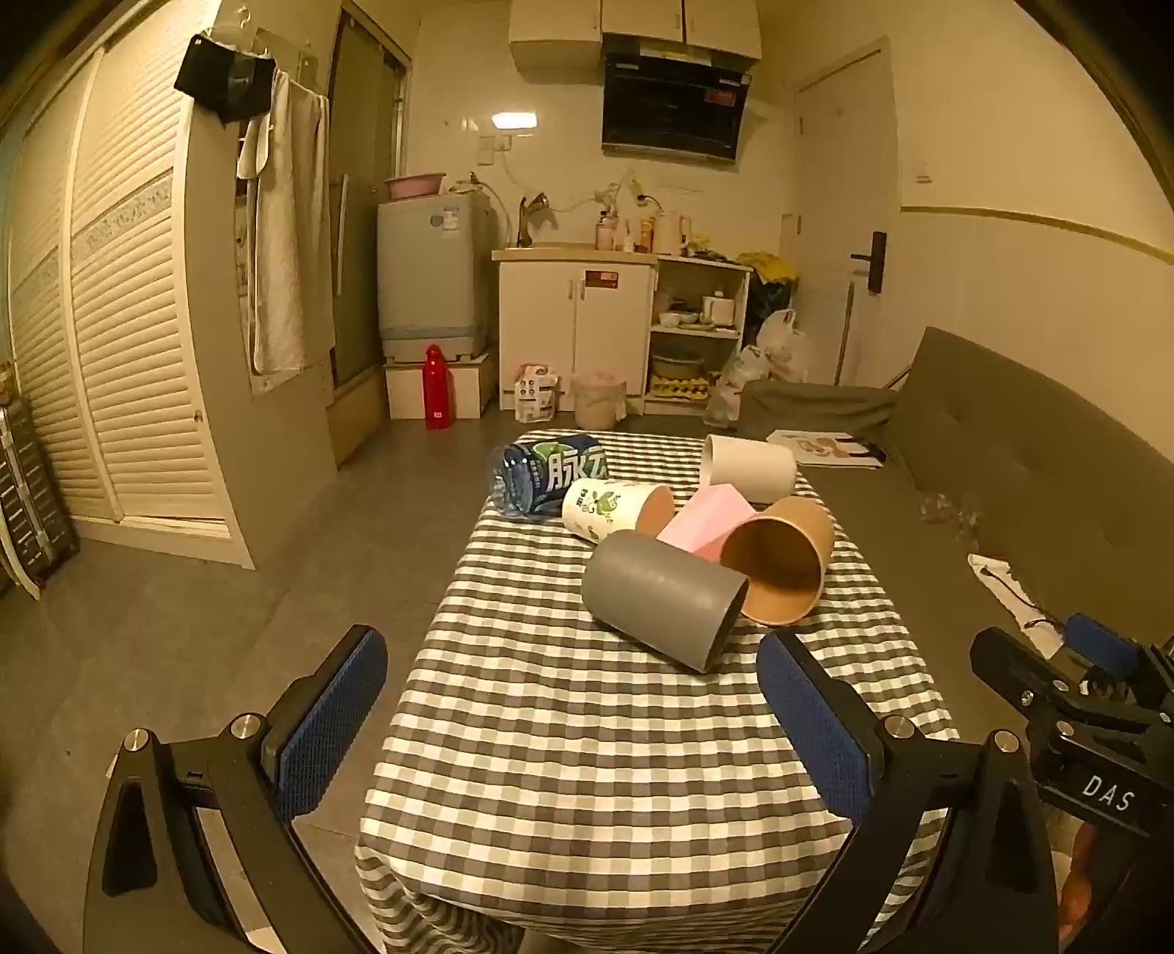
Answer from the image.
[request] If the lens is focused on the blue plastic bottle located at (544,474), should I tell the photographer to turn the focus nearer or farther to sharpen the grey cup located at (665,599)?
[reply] Nearer.
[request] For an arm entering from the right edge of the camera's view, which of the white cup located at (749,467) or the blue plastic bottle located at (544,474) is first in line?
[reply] The white cup.
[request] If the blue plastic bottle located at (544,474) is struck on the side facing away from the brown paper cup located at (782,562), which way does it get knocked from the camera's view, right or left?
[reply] Right.
